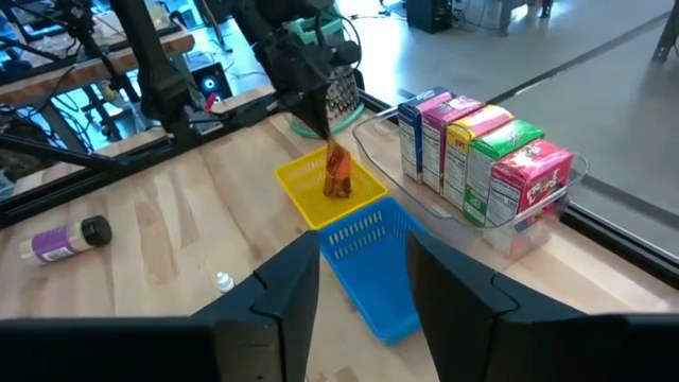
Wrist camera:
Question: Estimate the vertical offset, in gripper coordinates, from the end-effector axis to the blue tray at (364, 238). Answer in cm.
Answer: 15.8 cm down

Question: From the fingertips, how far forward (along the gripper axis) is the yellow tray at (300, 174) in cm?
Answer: 41.4 cm

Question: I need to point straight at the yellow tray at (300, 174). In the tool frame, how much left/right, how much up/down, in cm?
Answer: 6.8 cm to the left / 10.9 cm down

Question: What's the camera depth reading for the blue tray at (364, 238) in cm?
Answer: 44.7 cm

